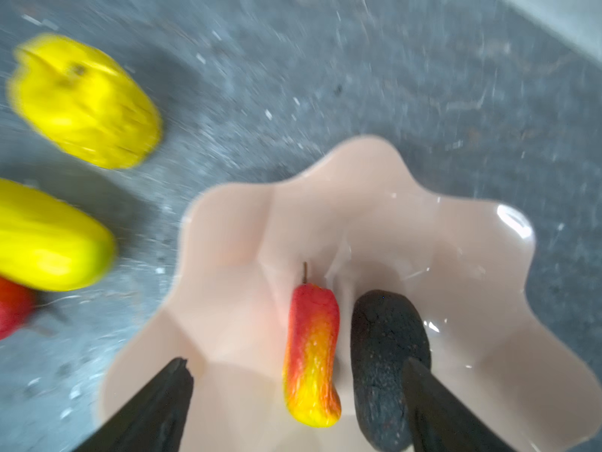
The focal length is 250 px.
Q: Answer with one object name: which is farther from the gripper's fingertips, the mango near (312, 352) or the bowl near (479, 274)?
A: The bowl
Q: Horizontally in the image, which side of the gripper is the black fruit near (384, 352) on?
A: Right
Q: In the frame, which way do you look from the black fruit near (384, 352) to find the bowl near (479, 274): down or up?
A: Up
